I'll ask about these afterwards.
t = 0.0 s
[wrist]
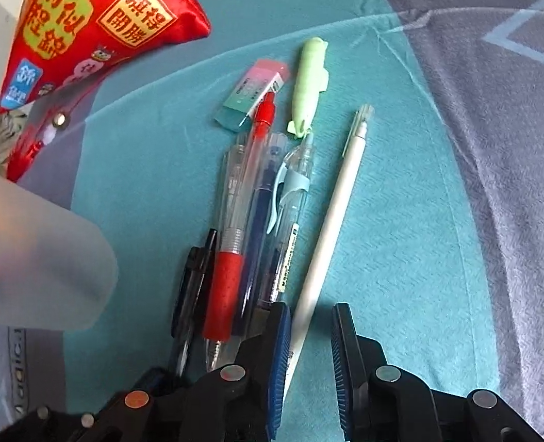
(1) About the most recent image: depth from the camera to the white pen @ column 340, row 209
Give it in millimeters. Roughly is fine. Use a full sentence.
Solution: From where the picture was taken, the white pen @ column 340, row 209 is about 134 millimeters away.
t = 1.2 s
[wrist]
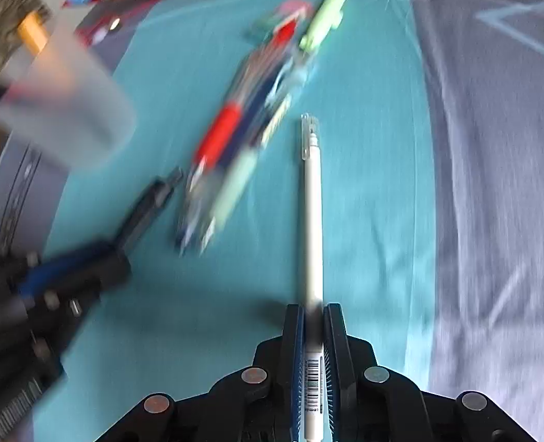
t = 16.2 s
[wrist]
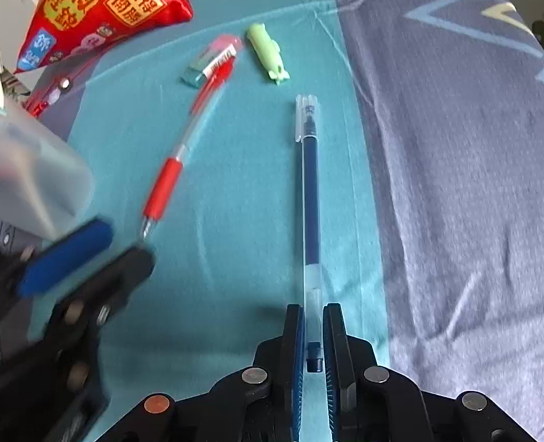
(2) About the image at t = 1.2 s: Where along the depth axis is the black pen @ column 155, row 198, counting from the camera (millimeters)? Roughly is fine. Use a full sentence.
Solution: The distance between the lens and the black pen @ column 155, row 198 is 166 millimeters.
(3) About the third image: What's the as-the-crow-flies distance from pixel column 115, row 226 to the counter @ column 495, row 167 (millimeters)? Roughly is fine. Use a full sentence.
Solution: The segment joining pixel column 115, row 226 and the counter @ column 495, row 167 has a length of 223 millimeters.
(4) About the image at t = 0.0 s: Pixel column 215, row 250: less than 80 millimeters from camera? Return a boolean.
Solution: False
